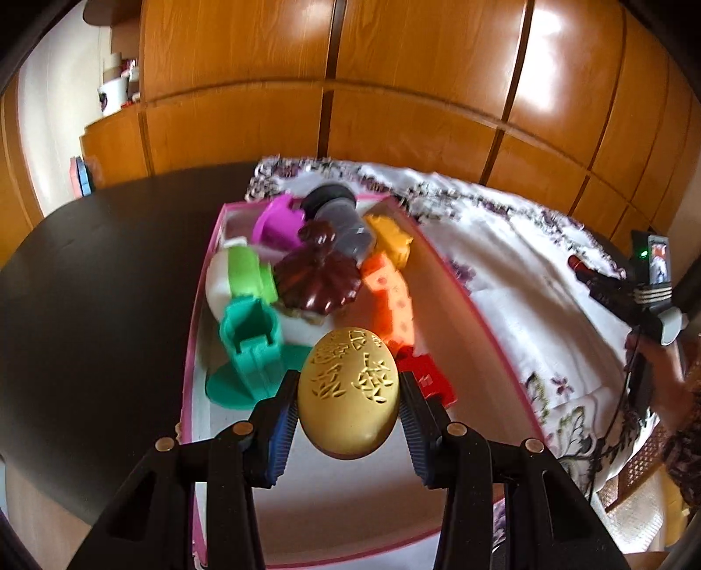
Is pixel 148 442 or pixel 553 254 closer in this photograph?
pixel 148 442

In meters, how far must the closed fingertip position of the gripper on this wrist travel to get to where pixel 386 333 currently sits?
0.047

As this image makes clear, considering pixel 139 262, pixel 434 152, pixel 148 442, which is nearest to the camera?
pixel 148 442

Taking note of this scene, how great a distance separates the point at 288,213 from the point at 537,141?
25.70 inches

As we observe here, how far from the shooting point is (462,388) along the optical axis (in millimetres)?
167

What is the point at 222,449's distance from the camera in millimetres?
62

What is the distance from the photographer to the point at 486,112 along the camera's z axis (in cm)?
40.7

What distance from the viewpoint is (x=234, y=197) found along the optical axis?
321 mm

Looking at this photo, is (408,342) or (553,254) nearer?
(408,342)

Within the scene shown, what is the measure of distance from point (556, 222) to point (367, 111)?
0.490 m

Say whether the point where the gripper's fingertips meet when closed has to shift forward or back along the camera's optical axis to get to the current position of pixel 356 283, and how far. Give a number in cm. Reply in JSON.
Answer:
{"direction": "forward", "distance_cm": 5.1}

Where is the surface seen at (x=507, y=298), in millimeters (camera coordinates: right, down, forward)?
(163, -9, 243)

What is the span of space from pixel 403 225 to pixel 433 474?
9.30 inches

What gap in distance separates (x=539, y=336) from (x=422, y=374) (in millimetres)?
152

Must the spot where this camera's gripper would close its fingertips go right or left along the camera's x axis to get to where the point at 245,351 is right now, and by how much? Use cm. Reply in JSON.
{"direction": "left", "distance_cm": 4.4}

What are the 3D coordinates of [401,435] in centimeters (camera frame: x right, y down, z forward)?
(3.1, 7.6, 14.4)

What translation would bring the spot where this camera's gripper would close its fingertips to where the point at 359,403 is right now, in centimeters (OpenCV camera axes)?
(0.4, 0.0, -3.8)

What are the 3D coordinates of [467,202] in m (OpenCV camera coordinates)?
(0.201, -0.177, 0.400)

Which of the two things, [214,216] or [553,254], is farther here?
[553,254]

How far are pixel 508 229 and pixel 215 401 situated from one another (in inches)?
17.49

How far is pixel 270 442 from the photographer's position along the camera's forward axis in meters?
0.070

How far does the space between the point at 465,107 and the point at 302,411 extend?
60.5cm

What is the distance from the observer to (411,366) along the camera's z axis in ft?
0.520

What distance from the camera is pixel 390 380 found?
0.335 ft

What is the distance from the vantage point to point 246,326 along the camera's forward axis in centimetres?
12.7

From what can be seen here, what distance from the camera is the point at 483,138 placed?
1.502 feet

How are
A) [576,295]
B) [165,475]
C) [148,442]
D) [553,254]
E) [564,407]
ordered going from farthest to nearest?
1. [553,254]
2. [576,295]
3. [564,407]
4. [148,442]
5. [165,475]
